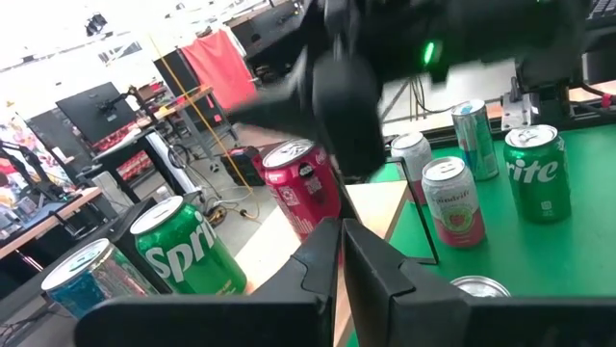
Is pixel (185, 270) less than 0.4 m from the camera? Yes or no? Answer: Yes
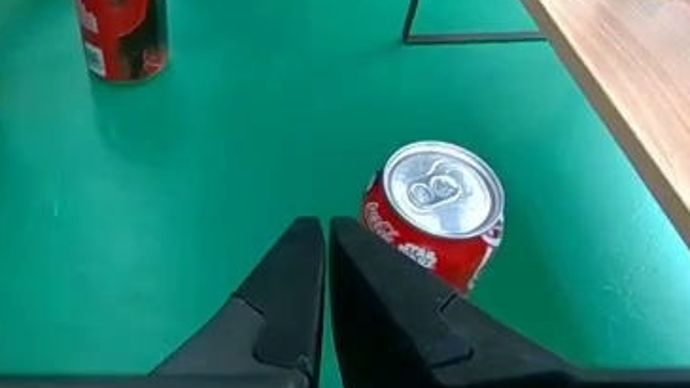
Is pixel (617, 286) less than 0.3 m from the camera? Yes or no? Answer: No
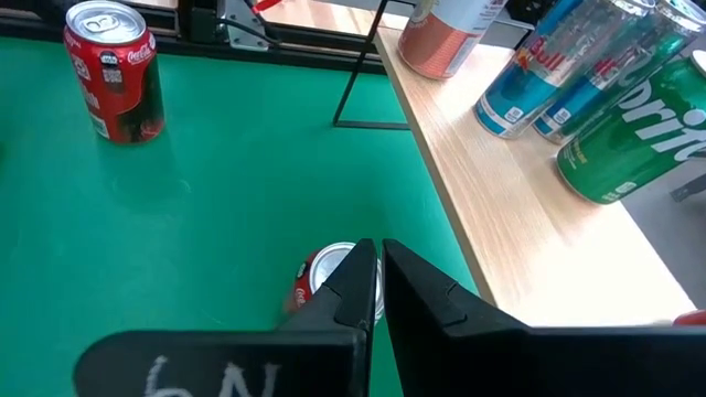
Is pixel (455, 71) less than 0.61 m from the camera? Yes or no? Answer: Yes
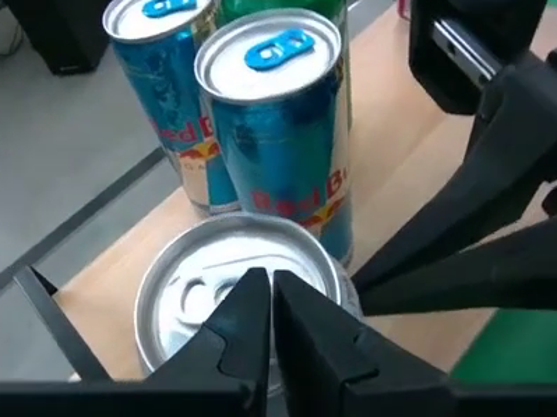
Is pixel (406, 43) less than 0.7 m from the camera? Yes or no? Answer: Yes
